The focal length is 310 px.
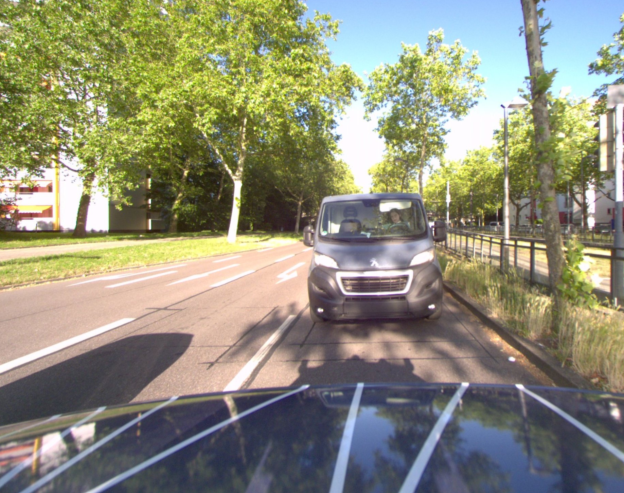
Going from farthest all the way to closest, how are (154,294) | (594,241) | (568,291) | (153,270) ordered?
1. (594,241)
2. (153,270)
3. (154,294)
4. (568,291)

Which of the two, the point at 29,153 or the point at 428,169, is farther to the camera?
the point at 428,169

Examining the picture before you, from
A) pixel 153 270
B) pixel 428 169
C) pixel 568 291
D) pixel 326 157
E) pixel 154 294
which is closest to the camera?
pixel 568 291

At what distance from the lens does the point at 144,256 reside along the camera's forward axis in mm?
16034

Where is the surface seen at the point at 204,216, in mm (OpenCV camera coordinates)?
(-12463, -3693, 39403)

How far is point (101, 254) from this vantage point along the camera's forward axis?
1587 cm

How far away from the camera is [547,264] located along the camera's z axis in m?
3.80

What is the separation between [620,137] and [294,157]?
23.1m

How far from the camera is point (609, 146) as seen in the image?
188 inches

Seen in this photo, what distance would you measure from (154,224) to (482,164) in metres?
45.0

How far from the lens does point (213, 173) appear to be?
1677 inches

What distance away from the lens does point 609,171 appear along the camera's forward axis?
15.8ft

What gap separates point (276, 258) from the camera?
1745 cm

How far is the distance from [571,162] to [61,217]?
155 feet

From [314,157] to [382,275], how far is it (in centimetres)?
2352

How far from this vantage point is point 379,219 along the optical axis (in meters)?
6.15

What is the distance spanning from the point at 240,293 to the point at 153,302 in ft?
6.31

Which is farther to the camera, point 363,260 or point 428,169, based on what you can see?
point 428,169

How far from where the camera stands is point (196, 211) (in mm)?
37924

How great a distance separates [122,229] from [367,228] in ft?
138

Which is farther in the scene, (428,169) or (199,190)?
(199,190)

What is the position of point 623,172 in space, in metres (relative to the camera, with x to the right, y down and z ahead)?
(5.45, -1.27, 4.56)

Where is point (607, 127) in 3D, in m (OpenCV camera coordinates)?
(5.42, -2.18, 4.79)
